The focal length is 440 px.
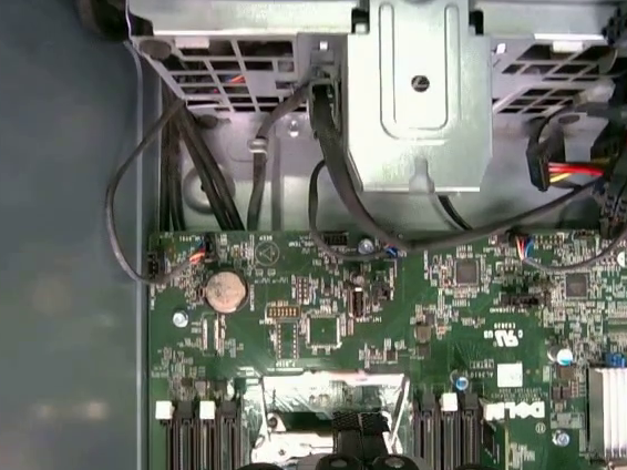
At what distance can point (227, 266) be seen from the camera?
0.223 metres

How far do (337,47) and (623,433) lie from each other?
22.8 cm

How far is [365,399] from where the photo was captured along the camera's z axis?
0.221 metres

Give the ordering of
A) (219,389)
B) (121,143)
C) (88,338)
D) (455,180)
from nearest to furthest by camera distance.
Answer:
(455,180) → (88,338) → (121,143) → (219,389)

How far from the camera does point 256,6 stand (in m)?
0.147

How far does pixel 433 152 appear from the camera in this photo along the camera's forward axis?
0.471 ft

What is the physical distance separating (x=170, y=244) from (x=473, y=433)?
180mm

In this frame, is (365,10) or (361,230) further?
(361,230)

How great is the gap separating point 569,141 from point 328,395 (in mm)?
192

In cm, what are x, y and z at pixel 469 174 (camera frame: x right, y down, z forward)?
(5.1, -2.0, 14.4)

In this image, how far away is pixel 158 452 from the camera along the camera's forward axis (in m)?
0.217

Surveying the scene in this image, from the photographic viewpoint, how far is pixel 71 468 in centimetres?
15.3

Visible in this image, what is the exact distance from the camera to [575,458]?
0.728 feet

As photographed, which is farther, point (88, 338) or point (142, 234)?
point (142, 234)

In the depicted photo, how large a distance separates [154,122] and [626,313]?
0.263m

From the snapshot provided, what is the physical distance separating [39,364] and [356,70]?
137 mm

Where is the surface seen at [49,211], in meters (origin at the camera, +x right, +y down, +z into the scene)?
(-0.086, -0.008, 0.143)

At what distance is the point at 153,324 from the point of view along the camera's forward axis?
222 mm

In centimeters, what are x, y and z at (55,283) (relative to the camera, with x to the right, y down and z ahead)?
(-8.6, 1.6, 14.6)

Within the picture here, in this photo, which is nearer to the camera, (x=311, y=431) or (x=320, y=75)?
(x=320, y=75)

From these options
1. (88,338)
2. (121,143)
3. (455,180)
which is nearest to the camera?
(455,180)

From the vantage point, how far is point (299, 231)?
225 mm

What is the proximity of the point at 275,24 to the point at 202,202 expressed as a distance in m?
0.116
